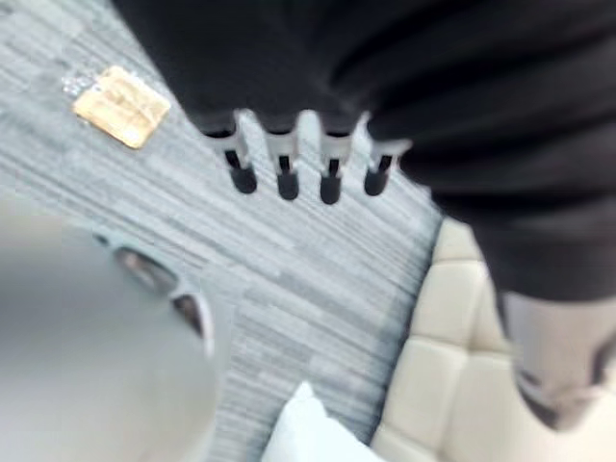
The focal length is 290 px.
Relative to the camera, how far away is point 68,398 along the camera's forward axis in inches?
3.73

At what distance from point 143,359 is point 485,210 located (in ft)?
0.478

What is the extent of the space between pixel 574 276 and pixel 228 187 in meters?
0.564

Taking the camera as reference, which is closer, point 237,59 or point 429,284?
point 237,59

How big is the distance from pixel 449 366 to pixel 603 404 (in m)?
0.247

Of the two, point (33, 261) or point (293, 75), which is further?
point (33, 261)

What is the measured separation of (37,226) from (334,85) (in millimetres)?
151

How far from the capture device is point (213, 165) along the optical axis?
0.566 metres

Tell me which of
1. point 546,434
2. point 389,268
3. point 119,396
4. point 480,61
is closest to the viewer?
point 480,61

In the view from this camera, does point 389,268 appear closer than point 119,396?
No

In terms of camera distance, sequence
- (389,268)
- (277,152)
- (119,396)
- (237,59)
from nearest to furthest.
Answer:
(237,59)
(119,396)
(277,152)
(389,268)

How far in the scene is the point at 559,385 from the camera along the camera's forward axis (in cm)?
12.6

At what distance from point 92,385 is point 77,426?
0.013m

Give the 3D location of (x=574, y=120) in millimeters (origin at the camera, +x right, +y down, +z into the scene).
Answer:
(55, -25, 61)

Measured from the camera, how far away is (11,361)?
0.088m

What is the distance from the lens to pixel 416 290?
79.9 cm

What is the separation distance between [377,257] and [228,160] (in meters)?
0.640

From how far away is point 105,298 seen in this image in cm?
13.2

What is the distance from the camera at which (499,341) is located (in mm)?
544

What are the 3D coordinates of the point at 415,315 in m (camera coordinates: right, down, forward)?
(0.266, 0.196, 0.769)

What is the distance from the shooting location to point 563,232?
0.074m

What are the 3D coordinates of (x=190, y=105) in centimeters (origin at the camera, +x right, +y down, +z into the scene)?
(-4.7, -5.1, 10.9)

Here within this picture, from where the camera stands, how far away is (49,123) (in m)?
0.455
